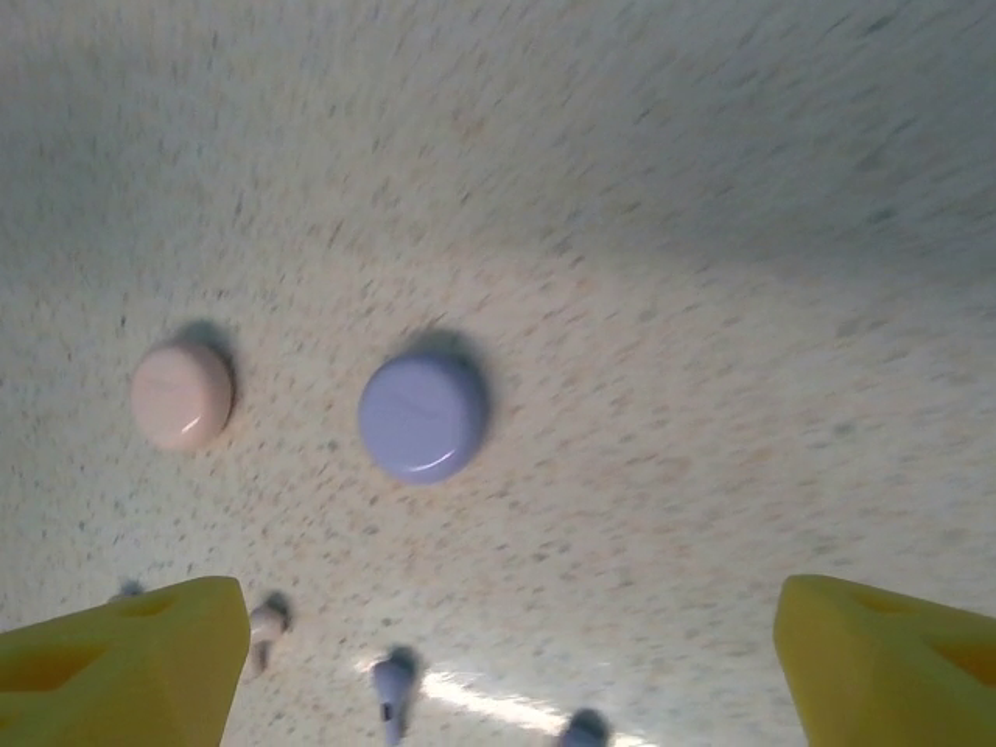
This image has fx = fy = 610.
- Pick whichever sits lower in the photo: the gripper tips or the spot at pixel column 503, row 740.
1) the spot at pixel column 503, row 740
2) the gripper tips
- 1
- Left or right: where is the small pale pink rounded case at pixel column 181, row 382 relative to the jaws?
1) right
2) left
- 2
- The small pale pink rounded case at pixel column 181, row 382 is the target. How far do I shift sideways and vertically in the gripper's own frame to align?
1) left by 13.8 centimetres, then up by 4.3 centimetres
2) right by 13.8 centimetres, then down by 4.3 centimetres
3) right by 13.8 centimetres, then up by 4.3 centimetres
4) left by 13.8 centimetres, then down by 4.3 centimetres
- 4
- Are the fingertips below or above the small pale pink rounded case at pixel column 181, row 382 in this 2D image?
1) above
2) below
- 2
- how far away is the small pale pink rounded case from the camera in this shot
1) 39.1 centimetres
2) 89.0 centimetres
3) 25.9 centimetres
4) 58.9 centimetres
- 3
